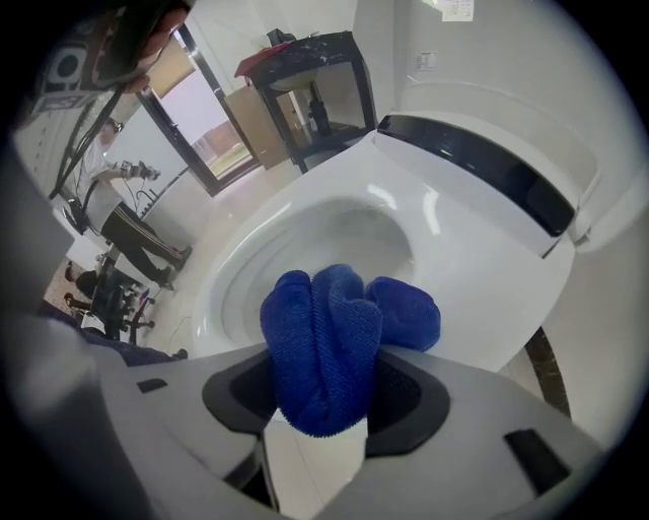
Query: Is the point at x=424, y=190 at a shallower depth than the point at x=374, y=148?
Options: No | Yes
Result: Yes
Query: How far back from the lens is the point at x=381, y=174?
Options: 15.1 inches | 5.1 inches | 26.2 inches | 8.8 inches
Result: 8.8 inches
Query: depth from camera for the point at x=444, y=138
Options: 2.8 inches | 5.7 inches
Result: 5.7 inches
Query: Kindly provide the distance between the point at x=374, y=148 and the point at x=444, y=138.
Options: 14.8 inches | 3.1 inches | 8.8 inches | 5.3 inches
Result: 5.3 inches
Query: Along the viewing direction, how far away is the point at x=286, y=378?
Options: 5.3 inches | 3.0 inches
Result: 3.0 inches
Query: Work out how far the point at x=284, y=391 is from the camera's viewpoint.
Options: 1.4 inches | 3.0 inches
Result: 3.0 inches
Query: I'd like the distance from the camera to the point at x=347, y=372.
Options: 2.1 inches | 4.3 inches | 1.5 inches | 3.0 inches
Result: 3.0 inches
